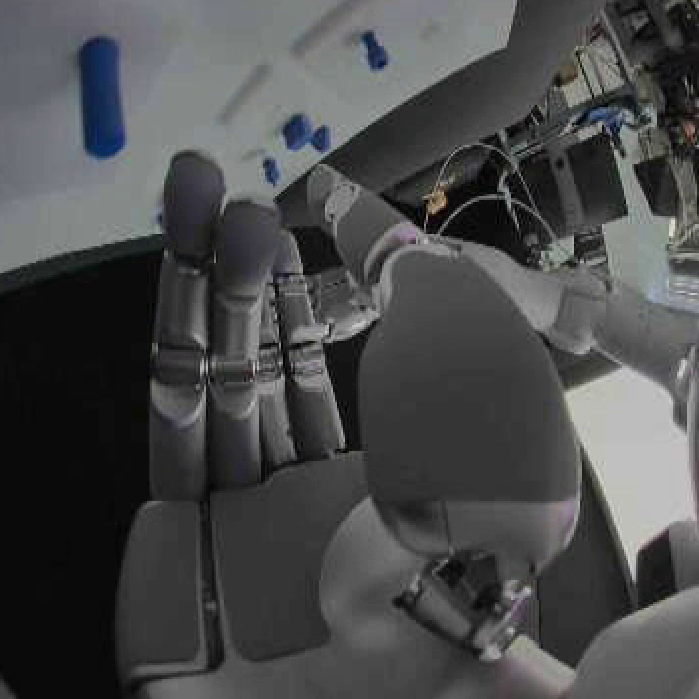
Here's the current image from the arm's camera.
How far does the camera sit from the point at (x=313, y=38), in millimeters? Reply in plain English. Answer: Roughly 110mm.
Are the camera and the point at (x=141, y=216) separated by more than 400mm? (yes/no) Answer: No.
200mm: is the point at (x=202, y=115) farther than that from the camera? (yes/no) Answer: No.
